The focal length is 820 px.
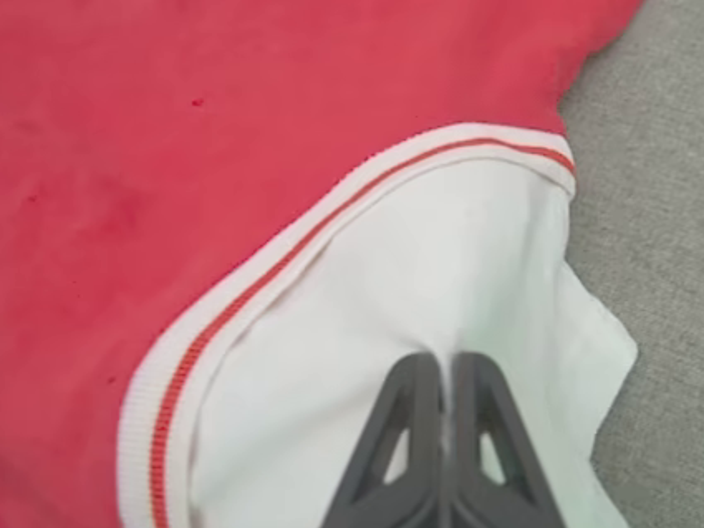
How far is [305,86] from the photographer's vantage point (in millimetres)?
250

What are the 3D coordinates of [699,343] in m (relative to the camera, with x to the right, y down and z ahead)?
(0.094, 0.022, 0.215)

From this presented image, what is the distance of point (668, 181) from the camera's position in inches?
9.61

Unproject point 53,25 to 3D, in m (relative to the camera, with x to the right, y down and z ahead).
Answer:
(-0.099, -0.080, 0.283)

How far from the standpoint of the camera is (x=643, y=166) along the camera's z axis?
0.249 metres

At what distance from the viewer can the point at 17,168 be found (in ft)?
0.789

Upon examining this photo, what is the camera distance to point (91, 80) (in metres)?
0.266

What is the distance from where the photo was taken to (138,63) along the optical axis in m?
0.268

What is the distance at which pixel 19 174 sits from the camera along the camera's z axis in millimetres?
240

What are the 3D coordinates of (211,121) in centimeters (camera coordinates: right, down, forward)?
(-4.1, -4.2, 24.7)

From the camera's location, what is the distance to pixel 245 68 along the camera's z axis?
26.1 cm

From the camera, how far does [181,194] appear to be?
226 millimetres
